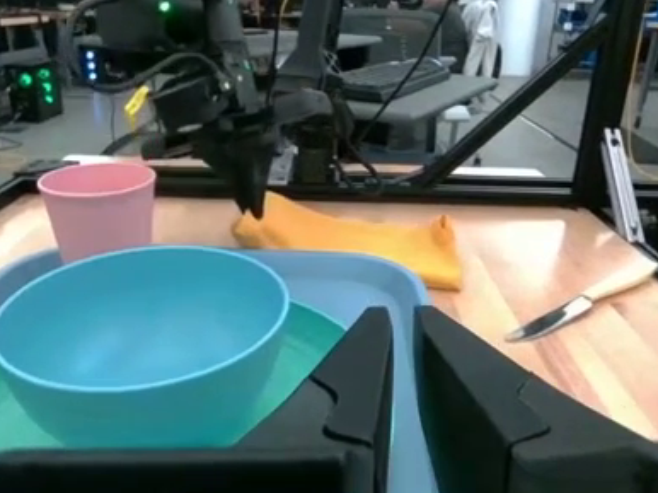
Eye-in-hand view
finger alignment to the bowl located at 132,340: left by 14.4 centimetres, then down by 12.9 centimetres
distance camera to the bowl located at 132,340: 34.5 centimetres
range to the tray located at 341,282 from gripper tips: 39.1 centimetres
